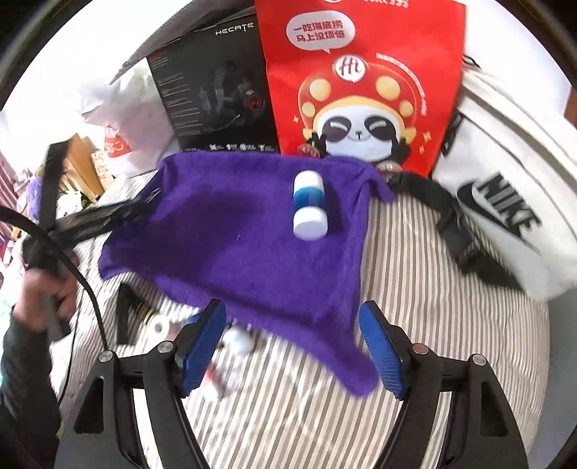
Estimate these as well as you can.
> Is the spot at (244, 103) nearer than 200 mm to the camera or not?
no
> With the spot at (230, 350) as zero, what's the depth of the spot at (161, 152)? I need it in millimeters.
183 mm
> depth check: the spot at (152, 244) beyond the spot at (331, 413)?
yes
